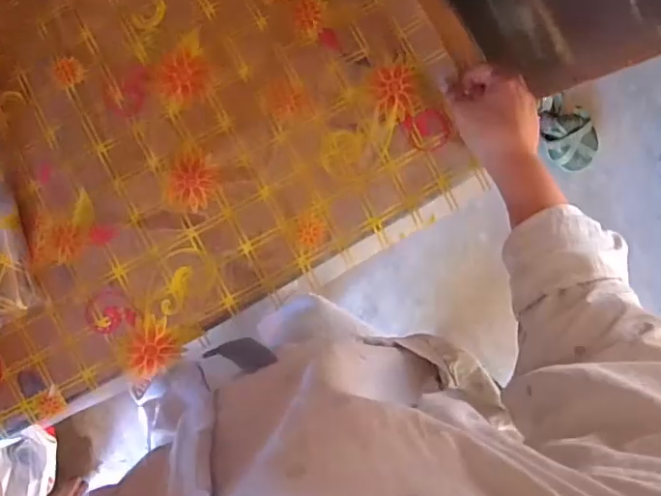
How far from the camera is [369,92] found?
0.561m

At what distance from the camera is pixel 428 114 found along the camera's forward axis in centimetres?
57.4

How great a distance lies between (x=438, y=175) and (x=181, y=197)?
9.86 inches

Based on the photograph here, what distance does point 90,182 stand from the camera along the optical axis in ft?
1.703

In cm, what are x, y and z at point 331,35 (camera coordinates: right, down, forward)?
(0.4, -20.5, 55.2)

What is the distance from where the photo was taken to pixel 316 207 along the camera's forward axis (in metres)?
0.561

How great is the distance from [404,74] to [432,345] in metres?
0.264

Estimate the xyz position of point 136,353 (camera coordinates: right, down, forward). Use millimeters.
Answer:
(-181, 102, 537)

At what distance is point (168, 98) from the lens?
53.2 cm

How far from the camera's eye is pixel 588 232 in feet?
1.393

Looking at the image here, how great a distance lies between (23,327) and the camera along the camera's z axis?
519mm

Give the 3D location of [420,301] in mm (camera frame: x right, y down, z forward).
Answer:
(240, 143, 1573)

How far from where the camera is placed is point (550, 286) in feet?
1.378

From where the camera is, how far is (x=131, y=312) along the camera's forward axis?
53.3 centimetres

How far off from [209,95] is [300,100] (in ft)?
0.284
